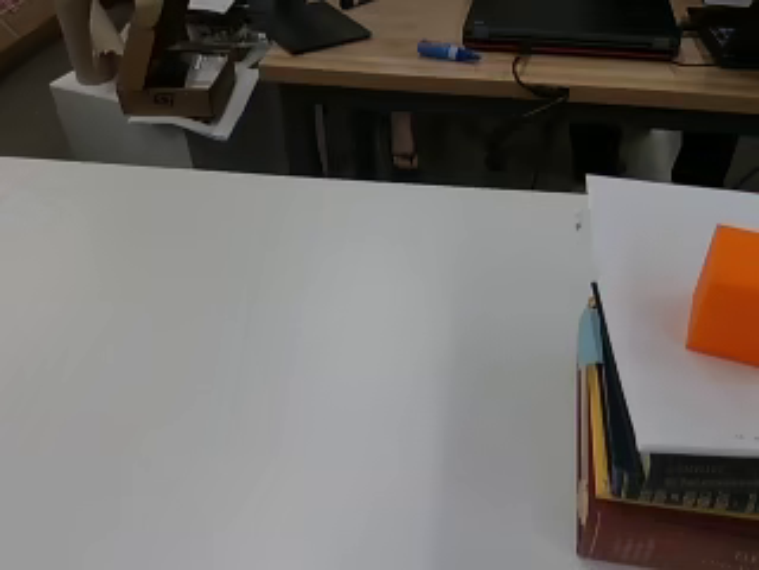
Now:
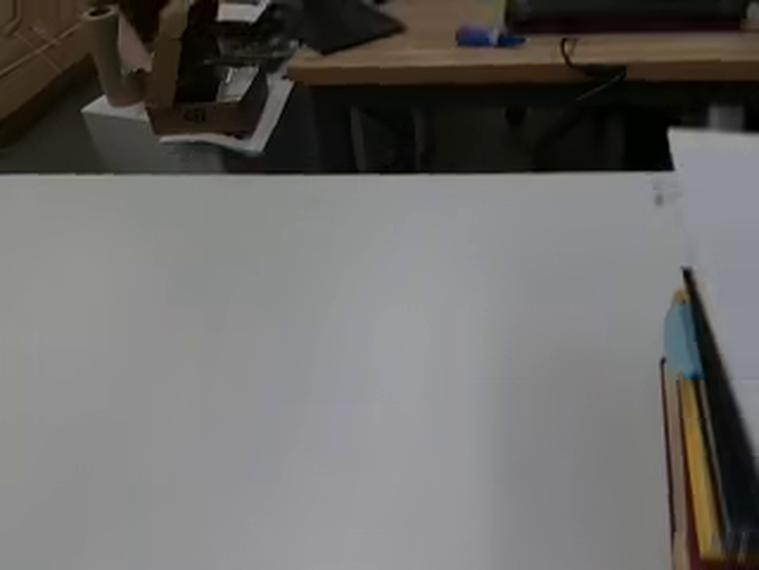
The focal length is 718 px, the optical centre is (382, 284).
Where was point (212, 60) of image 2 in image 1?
[181, 45]
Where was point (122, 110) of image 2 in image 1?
[91, 88]
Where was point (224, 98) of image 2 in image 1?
[192, 84]
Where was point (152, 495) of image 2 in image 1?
[157, 445]
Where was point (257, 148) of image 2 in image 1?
[224, 134]
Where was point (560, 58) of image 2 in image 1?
[512, 77]
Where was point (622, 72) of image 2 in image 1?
[565, 94]
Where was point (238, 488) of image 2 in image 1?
[230, 442]
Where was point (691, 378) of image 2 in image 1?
[596, 364]
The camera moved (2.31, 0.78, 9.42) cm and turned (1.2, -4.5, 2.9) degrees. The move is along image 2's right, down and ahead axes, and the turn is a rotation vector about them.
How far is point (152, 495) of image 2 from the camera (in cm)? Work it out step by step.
Match in image 1: (157, 445)
Lens distortion: small
Corrected for the turn = (157, 445) rotated by (-1.2, 4.5, -2.9) degrees = (225, 467)
Disparity in x = 225 − 152 = 73 px
Pixels from centre = 225 − 382 = -157 px
Depth = (focal length × move right − pixels from centre × move ahead) ÷ disparity = (718 × 2.31 − (-157) × 9.42) ÷ 73 = (1658.58 − (-1478.94)) ÷ 73 = 3137.52 ÷ 73 = 43.0 cm
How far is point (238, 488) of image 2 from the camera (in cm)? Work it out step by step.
Match in image 1: (230, 442)
Lens distortion: small
Corrected for the turn = (230, 442) rotated by (-1.2, 4.5, -2.9) degrees = (296, 462)
Disparity in x = 296 − 238 = 58 px
Pixels from centre = 296 − 382 = -86 px
Depth = (focal length × move right − pixels from centre × move ahead) ÷ disparity = (718 × 2.31 − (-86) × 9.42) ÷ 58 = (1658.58 − (-810.12)) ÷ 58 = 2468.7 ÷ 58 = 42.6 cm
